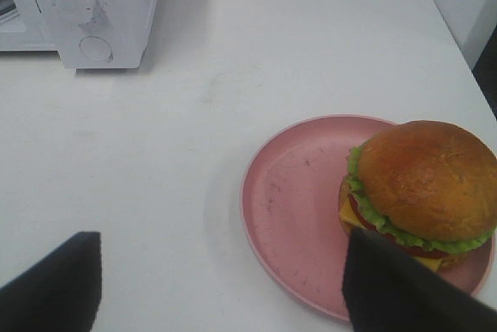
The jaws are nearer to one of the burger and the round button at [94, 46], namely the burger.
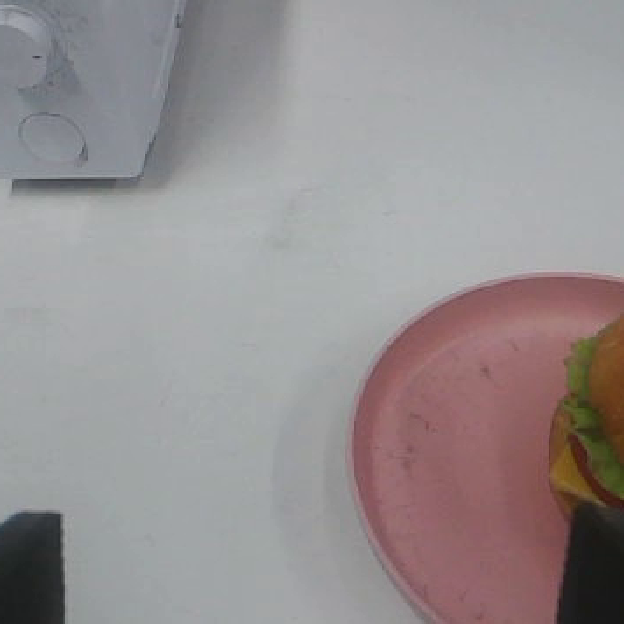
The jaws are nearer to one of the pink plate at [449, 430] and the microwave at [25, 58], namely the pink plate.
